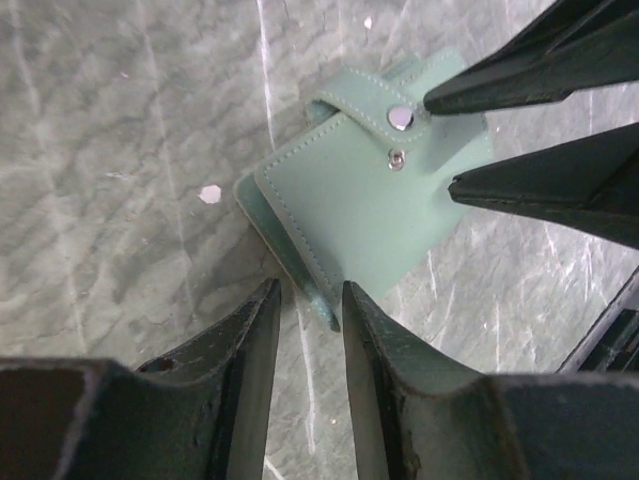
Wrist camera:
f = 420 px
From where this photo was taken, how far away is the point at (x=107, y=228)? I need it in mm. approx. 131 millimeters
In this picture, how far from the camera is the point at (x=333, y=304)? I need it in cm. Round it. approx. 16 centimeters
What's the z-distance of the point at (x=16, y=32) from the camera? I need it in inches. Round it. approx. 4 inches
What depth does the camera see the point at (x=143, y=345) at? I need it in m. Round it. approx. 0.14 meters
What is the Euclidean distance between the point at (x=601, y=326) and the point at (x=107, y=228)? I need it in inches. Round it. approx. 14 inches
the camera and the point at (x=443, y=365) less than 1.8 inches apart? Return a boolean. false
